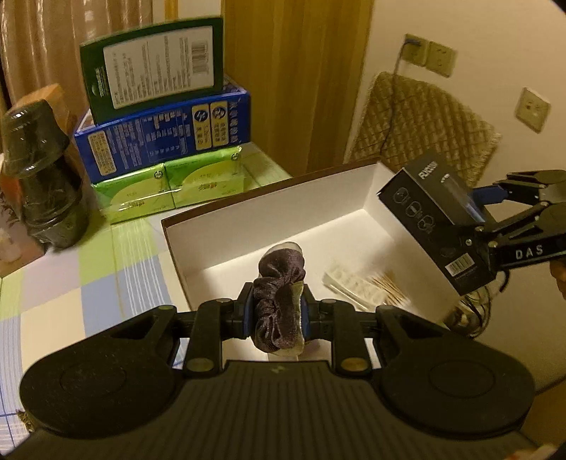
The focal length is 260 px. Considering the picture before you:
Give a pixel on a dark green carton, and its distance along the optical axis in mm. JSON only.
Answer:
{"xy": [152, 67], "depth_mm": 280}

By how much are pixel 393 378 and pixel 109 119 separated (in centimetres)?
41.1

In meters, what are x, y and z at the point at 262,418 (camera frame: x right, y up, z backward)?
(-0.003, -0.039, -0.044)

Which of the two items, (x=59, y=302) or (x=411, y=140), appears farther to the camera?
(x=411, y=140)

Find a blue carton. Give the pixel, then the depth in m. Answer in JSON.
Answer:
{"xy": [166, 138], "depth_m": 0.359}

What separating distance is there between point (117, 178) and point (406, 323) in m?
0.424

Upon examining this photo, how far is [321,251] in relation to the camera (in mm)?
404

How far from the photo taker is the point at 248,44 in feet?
1.650

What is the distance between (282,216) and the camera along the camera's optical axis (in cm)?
37.2

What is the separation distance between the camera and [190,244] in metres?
0.317

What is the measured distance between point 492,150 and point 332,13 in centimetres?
56.3

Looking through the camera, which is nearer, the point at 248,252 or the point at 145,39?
the point at 145,39

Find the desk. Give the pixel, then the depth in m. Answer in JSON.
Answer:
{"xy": [71, 290], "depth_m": 0.313}

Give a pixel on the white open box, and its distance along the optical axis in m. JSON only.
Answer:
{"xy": [354, 198], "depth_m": 0.436}

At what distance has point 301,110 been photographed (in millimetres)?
727

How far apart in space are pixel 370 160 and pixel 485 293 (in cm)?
49.8

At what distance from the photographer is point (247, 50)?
20.17 inches

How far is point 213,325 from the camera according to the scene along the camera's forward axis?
8.2cm

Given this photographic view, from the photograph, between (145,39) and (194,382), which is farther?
(145,39)

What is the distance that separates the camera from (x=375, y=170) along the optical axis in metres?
0.410

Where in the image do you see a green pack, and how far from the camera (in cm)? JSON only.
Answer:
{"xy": [166, 188], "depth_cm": 40.8}

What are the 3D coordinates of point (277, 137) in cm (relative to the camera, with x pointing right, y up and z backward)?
(-0.1, 26.0, -74.4)
